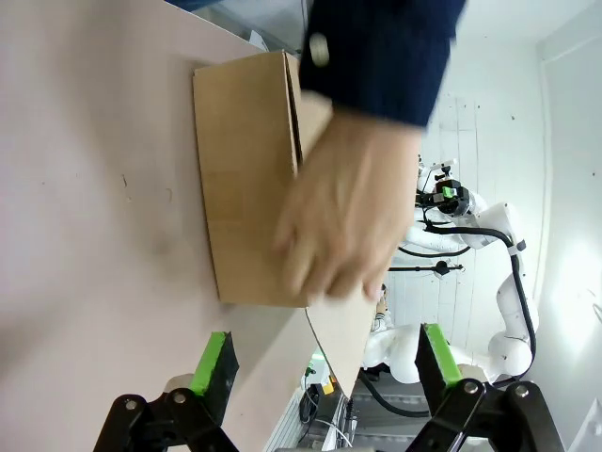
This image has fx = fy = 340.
(1) what's the real distance the glaring white wall near 564,141 to point 480,323
(in mm)
Solution: 1939 mm
(2) Is the glaring white wall near 564,141 nearer to the point the photo was taken from than point 165,399? Return a boolean.
Solution: false
(3) what is distance of point 400,130 to the camera
(in mm)
Solution: 218 mm
(4) Has point 514,170 got more than 5000 mm of space between it and the camera? Return a boolean.
Solution: false
(5) Tell me how far into the scene point 11,293 sits, measured from the camera. (in mm)
Solution: 143 mm
